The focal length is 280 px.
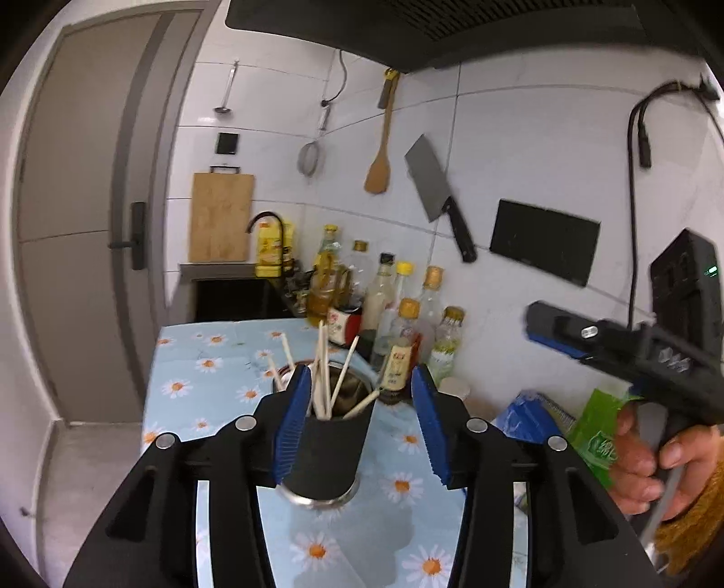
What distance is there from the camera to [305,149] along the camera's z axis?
0.955 m

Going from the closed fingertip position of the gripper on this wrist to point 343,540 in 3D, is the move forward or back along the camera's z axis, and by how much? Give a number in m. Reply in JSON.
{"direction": "forward", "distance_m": 0.108}

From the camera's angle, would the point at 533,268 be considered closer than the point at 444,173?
Yes

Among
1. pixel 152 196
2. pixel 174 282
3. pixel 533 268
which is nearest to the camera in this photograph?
pixel 533 268

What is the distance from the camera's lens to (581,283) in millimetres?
288

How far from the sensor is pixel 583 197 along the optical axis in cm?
27.1

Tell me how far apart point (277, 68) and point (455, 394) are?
4.324ft

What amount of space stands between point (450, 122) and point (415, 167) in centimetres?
12.7

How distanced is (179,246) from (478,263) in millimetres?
1090

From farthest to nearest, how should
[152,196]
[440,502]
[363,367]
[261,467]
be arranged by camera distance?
1. [152,196]
2. [363,367]
3. [440,502]
4. [261,467]

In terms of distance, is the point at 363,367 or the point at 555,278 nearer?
the point at 555,278

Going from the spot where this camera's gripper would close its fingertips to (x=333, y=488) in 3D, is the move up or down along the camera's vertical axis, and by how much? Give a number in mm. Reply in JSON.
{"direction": "down", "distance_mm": 188}

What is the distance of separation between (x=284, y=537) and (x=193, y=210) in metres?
1.099

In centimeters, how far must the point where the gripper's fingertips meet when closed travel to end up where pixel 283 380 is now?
17.9

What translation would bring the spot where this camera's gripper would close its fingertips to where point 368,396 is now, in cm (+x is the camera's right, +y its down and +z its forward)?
(0.5, 6.7, 16.1)

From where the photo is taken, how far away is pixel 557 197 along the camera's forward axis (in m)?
0.308

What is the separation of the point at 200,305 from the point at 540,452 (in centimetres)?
98.4

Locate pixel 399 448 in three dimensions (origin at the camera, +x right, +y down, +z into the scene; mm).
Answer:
(57, 233, 401)

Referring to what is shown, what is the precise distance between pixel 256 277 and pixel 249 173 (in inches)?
17.19

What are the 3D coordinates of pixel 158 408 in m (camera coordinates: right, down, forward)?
(-0.350, 0.180, 0.356)

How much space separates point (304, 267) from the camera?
115.3 centimetres

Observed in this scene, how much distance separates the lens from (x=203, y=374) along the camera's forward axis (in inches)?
18.82

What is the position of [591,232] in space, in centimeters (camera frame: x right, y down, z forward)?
(29.9, -9.2, 26.8)

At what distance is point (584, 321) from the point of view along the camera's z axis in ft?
0.388

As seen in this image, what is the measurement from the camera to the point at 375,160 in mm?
662

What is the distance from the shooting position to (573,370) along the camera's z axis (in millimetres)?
301

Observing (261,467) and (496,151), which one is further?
(496,151)
